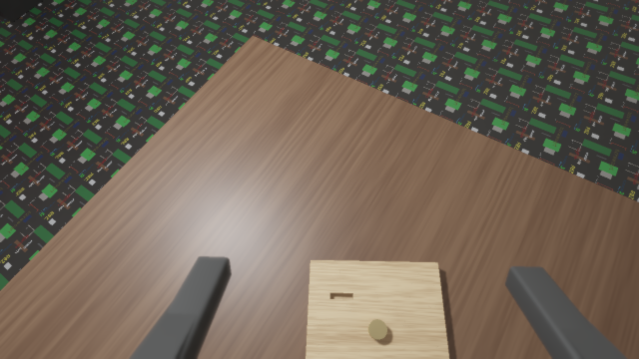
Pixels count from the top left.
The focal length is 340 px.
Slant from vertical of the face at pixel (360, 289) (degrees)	90 deg
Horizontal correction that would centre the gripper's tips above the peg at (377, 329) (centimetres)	1.9 cm
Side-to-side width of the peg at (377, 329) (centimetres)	1.5 cm
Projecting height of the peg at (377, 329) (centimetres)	0.9 cm
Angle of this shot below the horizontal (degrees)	63 deg
